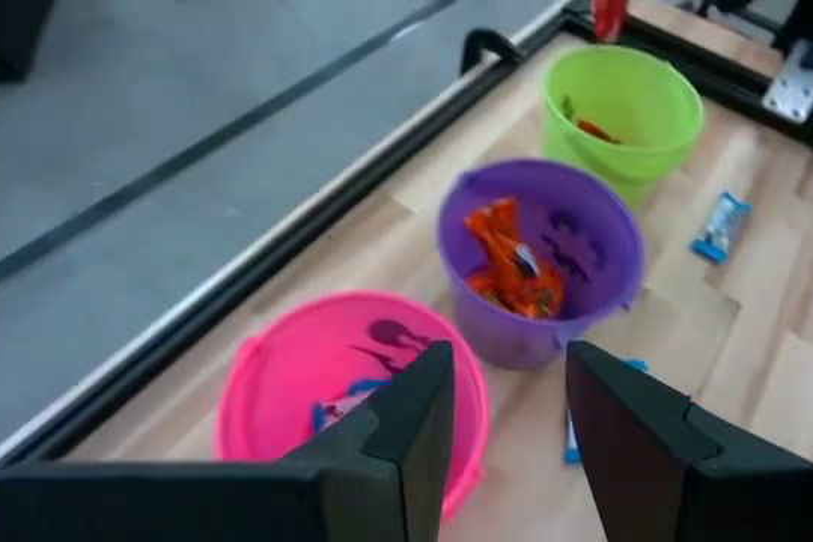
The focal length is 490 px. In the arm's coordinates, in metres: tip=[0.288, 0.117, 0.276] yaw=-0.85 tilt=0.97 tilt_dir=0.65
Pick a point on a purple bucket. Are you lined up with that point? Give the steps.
Purple bucket: at (575, 220)
Going straight down, the gripper lands at: (445, 535)
Gap right in the image ≈ 0.099 m
Gap up in the image ≈ 0.225 m
Image right, in the arm's axes = (cos(yaw), sin(yaw)) = (cos(-0.85), sin(-0.85)) = (0.660, -0.751)
Image up, in the arm's axes = (-sin(yaw), cos(yaw)) = (0.751, 0.660)
Move = gap right × image right + gap up × image up = 0.099 × (0.660, -0.751) + 0.225 × (0.751, 0.660) = (0.234, 0.074) m
Target = tip + move = (0.288, 0.117) + (0.234, 0.074) = (0.522, 0.191) m
Length of the move = √(0.234² + 0.074²) = 0.245 m
Lined up (within 0.02 m)? 0.245 ≥ 0.02, so no
